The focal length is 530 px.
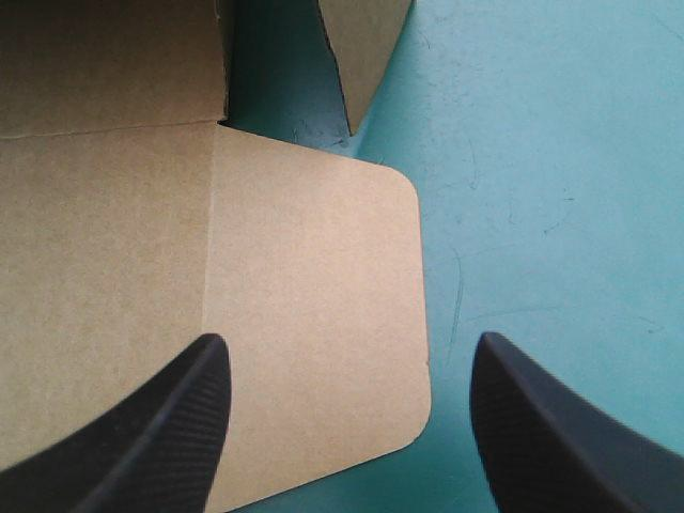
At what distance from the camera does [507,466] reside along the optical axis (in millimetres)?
99

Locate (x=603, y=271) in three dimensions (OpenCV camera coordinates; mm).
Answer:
(114, 18, 232)

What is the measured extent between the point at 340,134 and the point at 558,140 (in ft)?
0.345

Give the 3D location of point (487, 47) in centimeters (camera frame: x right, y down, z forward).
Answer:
(7.6, -9.5, 27.5)

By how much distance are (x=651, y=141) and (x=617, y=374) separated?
11.0 cm

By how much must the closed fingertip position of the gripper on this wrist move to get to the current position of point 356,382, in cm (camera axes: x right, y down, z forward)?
(0.5, 3.2, 10.3)

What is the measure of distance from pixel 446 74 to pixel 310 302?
0.136 m

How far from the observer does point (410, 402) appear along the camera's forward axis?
22.1cm

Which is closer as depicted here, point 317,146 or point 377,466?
point 377,466

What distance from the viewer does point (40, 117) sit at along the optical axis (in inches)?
11.27

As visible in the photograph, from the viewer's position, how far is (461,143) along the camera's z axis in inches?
10.18

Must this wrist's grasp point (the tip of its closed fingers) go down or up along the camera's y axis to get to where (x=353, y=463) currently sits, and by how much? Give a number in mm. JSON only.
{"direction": "down", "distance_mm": 62}

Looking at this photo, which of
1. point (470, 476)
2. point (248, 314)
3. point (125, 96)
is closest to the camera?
point (470, 476)

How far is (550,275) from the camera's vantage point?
9.20 inches

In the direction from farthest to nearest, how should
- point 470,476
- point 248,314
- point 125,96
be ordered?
point 125,96, point 248,314, point 470,476

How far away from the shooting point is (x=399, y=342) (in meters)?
0.230

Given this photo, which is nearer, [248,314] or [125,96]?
[248,314]

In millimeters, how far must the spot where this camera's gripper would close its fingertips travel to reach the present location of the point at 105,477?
63

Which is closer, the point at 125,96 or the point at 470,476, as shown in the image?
the point at 470,476

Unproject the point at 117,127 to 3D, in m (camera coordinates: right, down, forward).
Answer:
(-0.118, -0.055, 0.280)

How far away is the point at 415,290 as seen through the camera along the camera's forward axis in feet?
0.777

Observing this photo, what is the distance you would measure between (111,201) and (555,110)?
223 mm

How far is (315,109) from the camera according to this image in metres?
0.273

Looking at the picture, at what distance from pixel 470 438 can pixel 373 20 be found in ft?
0.598

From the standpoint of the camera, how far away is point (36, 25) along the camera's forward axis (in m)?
0.308

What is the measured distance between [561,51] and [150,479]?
10.61 inches

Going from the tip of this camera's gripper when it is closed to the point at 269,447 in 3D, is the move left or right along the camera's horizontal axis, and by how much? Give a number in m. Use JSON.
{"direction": "left", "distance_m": 0.031}
